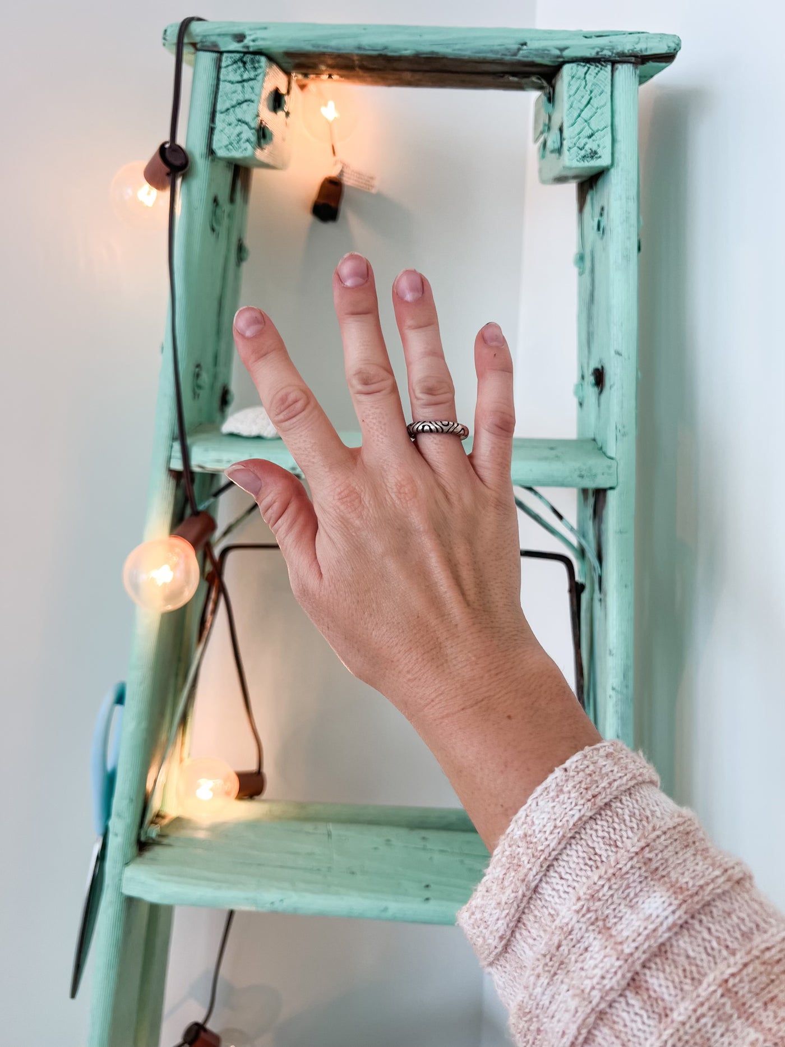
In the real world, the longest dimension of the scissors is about 8.9 inches.
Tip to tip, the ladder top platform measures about 14.2 inches.
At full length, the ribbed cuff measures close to 4.2 inches.
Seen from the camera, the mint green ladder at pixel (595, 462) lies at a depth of 22.2 inches.
